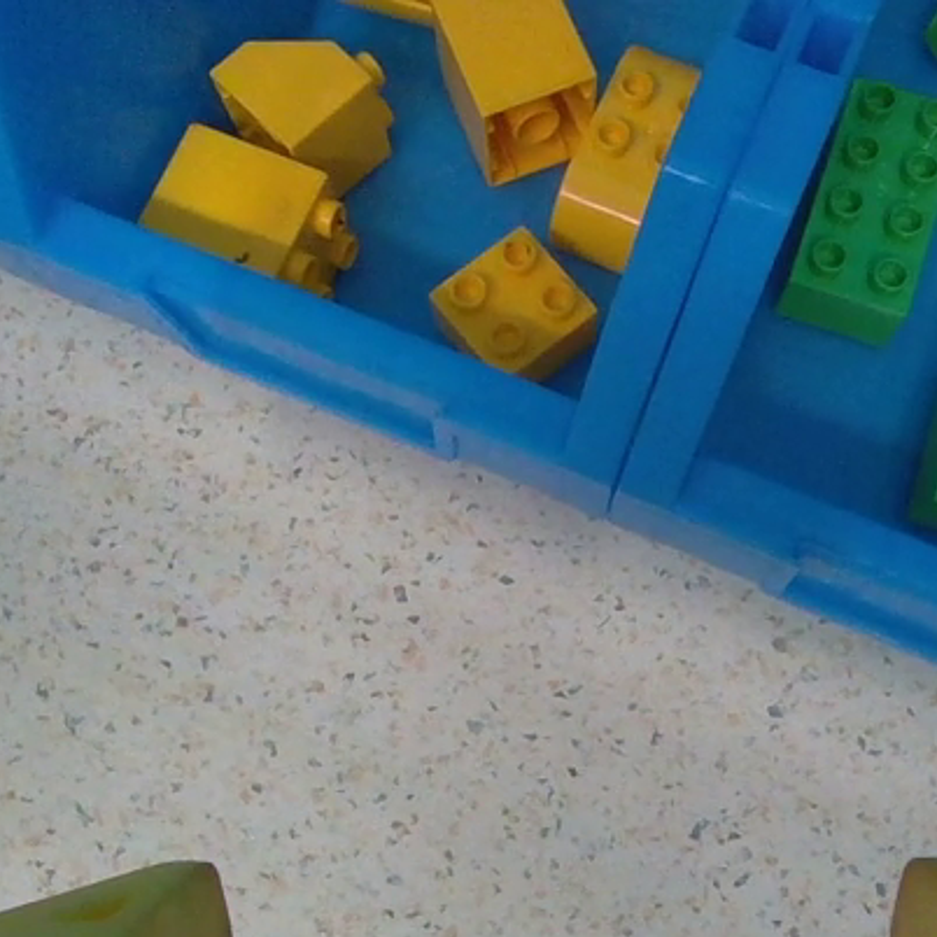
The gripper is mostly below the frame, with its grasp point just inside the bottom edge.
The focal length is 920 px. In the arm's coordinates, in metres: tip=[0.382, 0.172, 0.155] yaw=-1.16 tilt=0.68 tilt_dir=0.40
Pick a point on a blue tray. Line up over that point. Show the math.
Blue tray: pixel (781, 432)
Where the gripper would land: (550, 827)
Gap right in the image ~ 0.064 m
Gap up in the image ~ 0.103 m
Image right, in the arm's axes = (cos(yaw), sin(yaw)) = (cos(-1.16), sin(-1.16)) = (0.399, -0.917)
Image up, in the arm's axes = (-sin(yaw), cos(yaw)) = (0.917, 0.399)
Move = gap right * image right + gap up * image up = 0.064 * (0.399, -0.917) + 0.103 * (0.917, 0.399) = (0.120, -0.018) m
Target = tip + move = (0.382, 0.172) + (0.120, -0.018) = (0.502, 0.154) m
Length of the move = sqrt(0.120**2 + (-0.018)**2) = 0.121 m
Lined up already (within 0.02 m)? 0.121 >= 0.02, so no
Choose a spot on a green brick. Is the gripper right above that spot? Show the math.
Green brick: pixel (875, 210)
Where the gripper would land: (550, 827)
Gap right in the image ~ 0.086 m
Gap up in the image ~ 0.157 m
Image right, in the arm's axes = (cos(yaw), sin(yaw)) = (cos(-1.16), sin(-1.16)) = (0.399, -0.917)
Image up, in the arm's axes = (-sin(yaw), cos(yaw)) = (0.917, 0.399)
Move = gap right * image right + gap up * image up = 0.086 * (0.399, -0.917) + 0.157 * (0.917, 0.399) = (0.178, -0.016) m
Target = tip + move = (0.382, 0.172) + (0.178, -0.016) = (0.560, 0.156) m
Length of the move = sqrt(0.178**2 + (-0.016)**2) = 0.179 m
Lined up (within 0.02 m)? 0.179 >= 0.02, so no
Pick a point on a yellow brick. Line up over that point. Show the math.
Yellow brick: pixel (511, 308)
Where the gripper would land: (550, 827)
Gap right in the image ~ -0.009 m
Gap up in the image ~ 0.129 m
Image right, in the arm's axes = (cos(yaw), sin(yaw)) = (cos(-1.16), sin(-1.16)) = (0.399, -0.917)
Image up, in the arm's axes = (-sin(yaw), cos(yaw)) = (0.917, 0.399)
Move = gap right * image right + gap up * image up = -0.009 * (0.399, -0.917) + 0.129 * (0.917, 0.399) = (0.115, 0.060) m
Target = tip + move = (0.382, 0.172) + (0.115, 0.060) = (0.497, 0.232) m
Length of the move = sqrt(0.115**2 + 0.060**2) = 0.130 m
Lined up already (within 0.02 m)? 0.130 >= 0.02, so no
